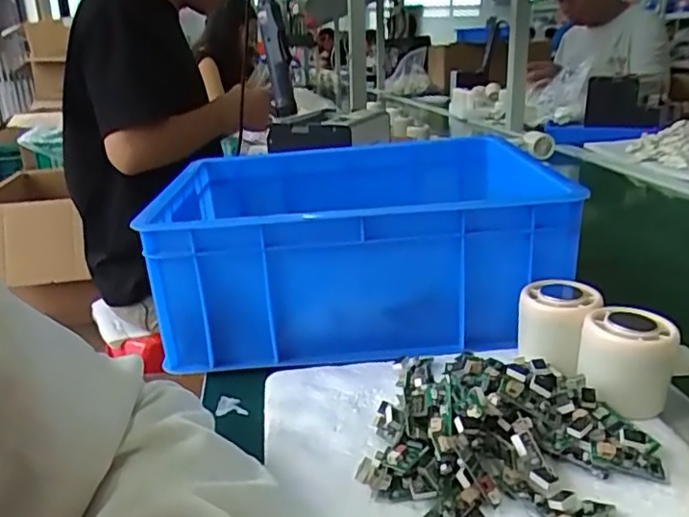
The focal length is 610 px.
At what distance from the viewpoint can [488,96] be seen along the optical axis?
2.09 meters

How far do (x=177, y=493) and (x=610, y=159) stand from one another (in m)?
1.23

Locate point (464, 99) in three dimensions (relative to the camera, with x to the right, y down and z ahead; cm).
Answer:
(39.4, -52.2, 200.7)

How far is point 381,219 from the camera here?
43.1 centimetres

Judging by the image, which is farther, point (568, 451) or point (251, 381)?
point (251, 381)

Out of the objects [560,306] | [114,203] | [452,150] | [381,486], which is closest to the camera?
[381,486]

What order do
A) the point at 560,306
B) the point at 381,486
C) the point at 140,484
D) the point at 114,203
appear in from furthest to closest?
1. the point at 114,203
2. the point at 560,306
3. the point at 381,486
4. the point at 140,484

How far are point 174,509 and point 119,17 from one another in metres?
0.93

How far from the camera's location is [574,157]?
1314 millimetres

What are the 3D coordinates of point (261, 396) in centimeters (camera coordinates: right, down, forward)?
(-6.0, 10.1, 44.6)

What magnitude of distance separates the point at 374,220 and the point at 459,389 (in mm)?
134

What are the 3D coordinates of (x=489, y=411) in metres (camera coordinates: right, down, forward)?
(0.084, 0.088, 0.352)

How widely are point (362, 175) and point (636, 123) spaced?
1008 mm

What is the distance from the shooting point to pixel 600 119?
1400mm

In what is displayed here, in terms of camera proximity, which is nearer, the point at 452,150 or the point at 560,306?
the point at 560,306

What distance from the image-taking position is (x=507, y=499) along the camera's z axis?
31.9 cm

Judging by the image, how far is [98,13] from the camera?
0.96 meters

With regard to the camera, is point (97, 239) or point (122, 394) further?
point (97, 239)

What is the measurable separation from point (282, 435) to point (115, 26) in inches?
32.68

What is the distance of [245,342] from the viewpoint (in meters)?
0.48

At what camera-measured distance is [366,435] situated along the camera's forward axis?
15.07 inches

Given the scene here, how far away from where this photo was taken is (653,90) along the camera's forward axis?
133.6 centimetres

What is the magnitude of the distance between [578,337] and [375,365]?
0.481 feet
